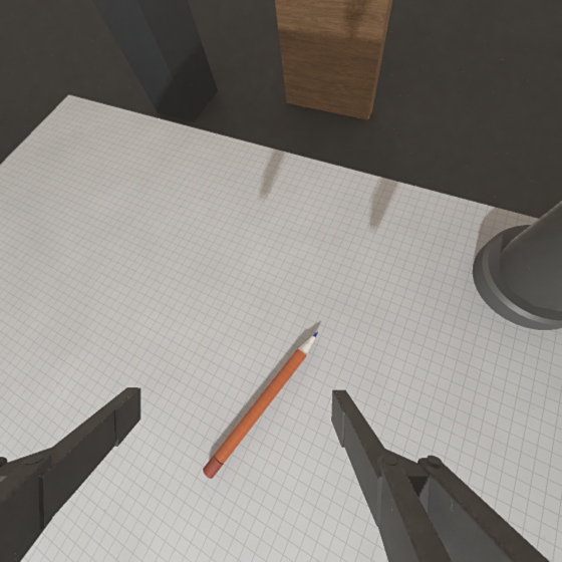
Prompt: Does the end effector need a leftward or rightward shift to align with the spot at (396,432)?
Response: right

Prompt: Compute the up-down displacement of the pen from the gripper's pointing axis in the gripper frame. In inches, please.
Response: 1.6 down

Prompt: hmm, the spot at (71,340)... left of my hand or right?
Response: left

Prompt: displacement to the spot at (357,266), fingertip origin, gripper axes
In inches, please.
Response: 4.0 to the right / 2.9 up / 4.8 forward

